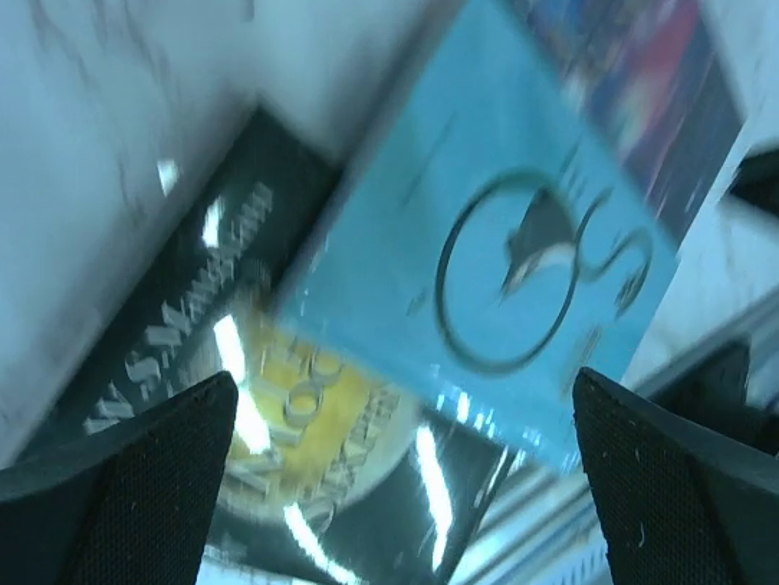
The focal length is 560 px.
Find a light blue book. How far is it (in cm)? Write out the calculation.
Pixel: (492, 260)
Edges: (421, 394), (575, 112)
Size in pixels = √((575 - 421)² + (394 - 112)²) = 321 px
True size ≈ 14.6 cm
Depth = focal length × true size / size in pixels = 560 × 14.6 / 321 = 25.5 cm
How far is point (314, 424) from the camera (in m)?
0.225
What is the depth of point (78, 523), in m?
0.078
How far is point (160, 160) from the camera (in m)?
0.189
